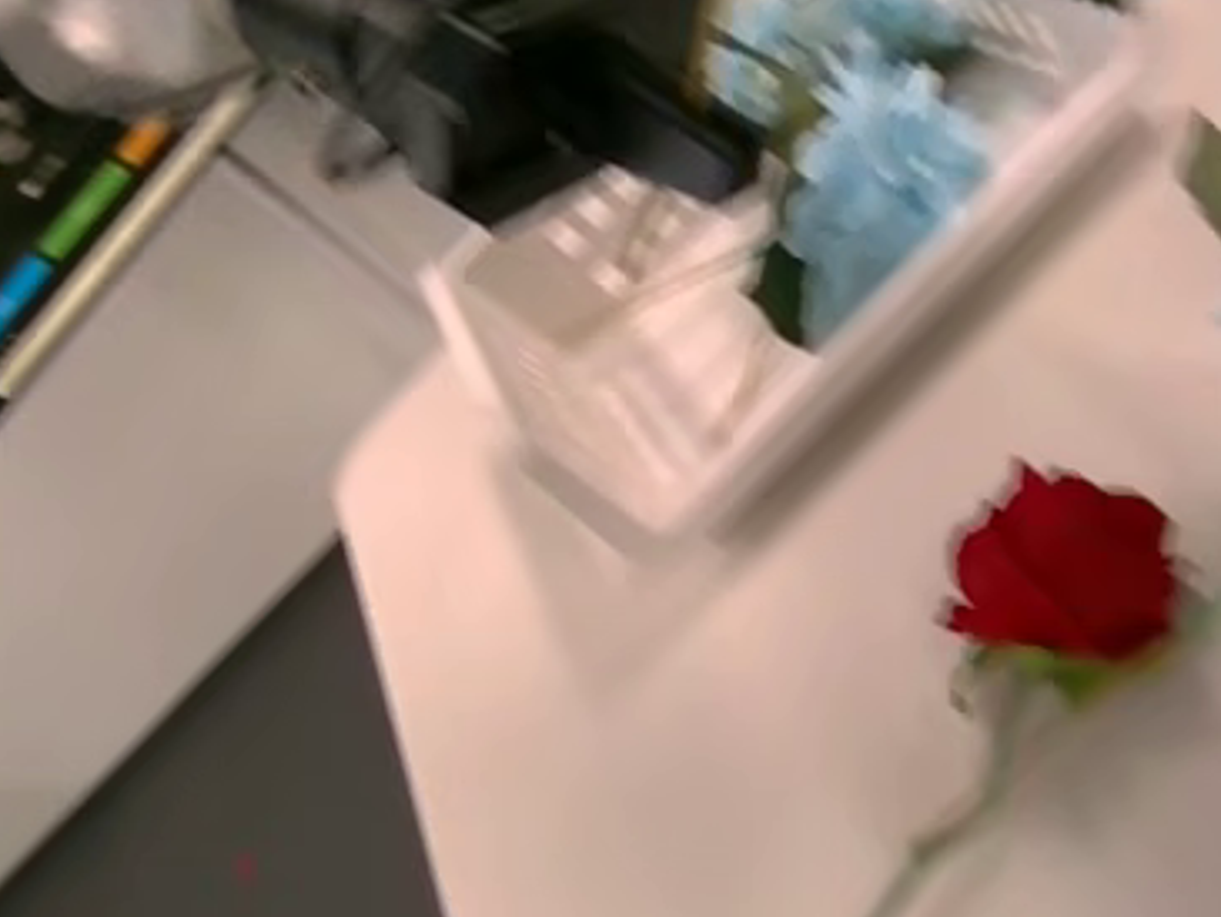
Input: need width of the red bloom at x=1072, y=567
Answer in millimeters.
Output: 73 mm
